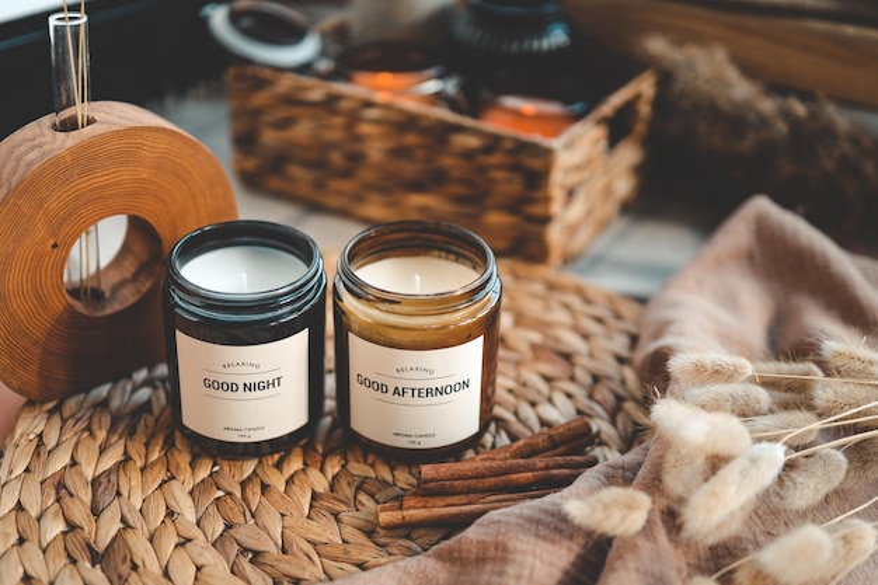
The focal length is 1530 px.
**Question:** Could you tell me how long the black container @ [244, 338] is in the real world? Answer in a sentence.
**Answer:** It measures roughly 10.5 centimeters.

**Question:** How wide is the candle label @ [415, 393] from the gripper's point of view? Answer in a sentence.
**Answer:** That'd be about 5.8 centimeters.

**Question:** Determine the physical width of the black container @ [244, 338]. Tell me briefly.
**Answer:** Best guess: 7.0 centimeters.

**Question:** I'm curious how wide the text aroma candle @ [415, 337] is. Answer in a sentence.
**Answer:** I'd put it at 7.2 centimeters.

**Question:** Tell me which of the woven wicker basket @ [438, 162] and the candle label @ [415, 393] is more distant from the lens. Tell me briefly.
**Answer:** The woven wicker basket, I'd say.

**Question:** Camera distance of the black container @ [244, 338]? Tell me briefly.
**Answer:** 65.9 centimeters or so.

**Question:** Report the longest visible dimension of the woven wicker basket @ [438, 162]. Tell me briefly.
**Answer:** Approximately 23.7 centimeters.

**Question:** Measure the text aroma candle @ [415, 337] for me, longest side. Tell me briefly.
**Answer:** Roughly 10.6 centimeters.

